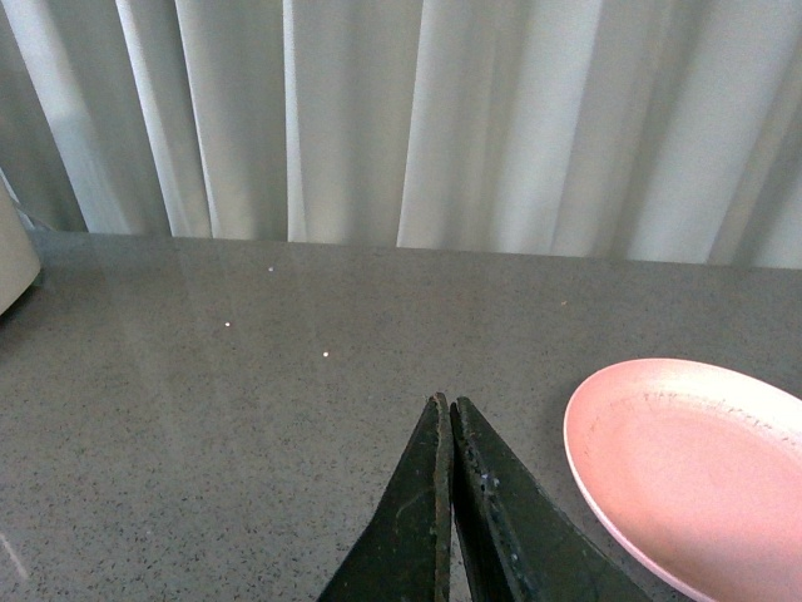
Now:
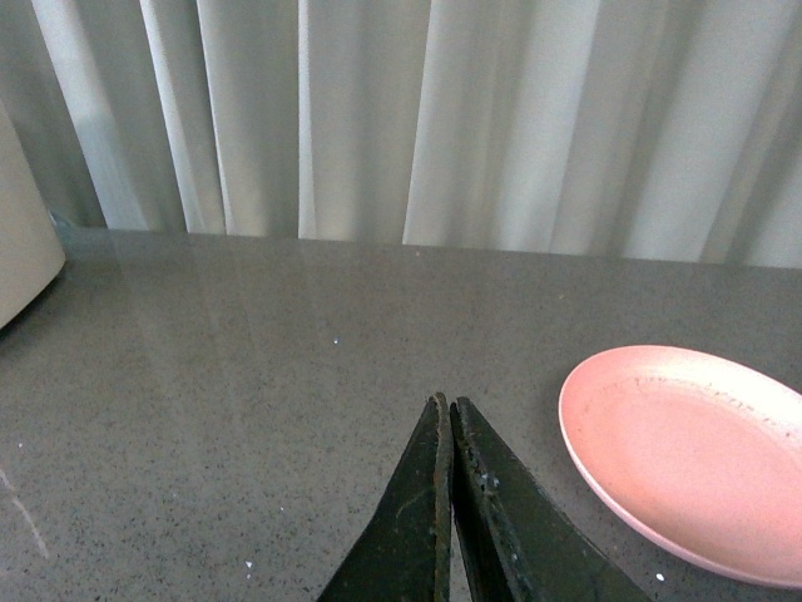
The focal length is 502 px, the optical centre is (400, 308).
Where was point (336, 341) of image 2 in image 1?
[325, 354]
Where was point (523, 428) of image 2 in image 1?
[525, 450]
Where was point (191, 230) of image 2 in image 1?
[175, 233]
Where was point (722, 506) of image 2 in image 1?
[742, 539]
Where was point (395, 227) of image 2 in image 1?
[389, 229]
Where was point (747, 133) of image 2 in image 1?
[758, 129]
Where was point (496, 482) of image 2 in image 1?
on the gripper
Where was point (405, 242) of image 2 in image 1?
[399, 245]
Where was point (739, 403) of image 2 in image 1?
[756, 420]
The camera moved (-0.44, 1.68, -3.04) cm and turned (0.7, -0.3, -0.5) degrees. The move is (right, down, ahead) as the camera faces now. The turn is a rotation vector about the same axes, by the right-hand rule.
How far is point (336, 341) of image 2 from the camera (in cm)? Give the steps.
In image 1: (325, 354)
Lens distortion: small
Without the rotation = (325, 354) rotated by (-0.7, 0.3, 0.5) degrees = (327, 360)
Shift in y = 360 − 341 = 19 px
Pixels from centre = 360 − 308 = 52 px
Depth = (focal length × move down − pixels from centre × move ahead) ÷ shift = (502 × 1.68 − 52 × (-3.04)) ÷ 19 = (843.36 − (-158.08)) ÷ 19 = 1001.44 ÷ 19 = 52.7 cm
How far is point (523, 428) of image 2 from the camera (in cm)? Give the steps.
In image 1: (525, 450)
Lens distortion: small
Without the rotation = (525, 450) rotated by (-0.7, 0.3, 0.5) degrees = (527, 458)
Shift in y = 458 − 428 = 30 px
Pixels from centre = 458 − 308 = 150 px
Depth = (focal length × move down − pixels from centre × move ahead) ÷ shift = (502 × 1.68 − 150 × (-3.04)) ÷ 30 = (843.36 − (-456)) ÷ 30 = 1299.36 ÷ 30 = 43.3 cm
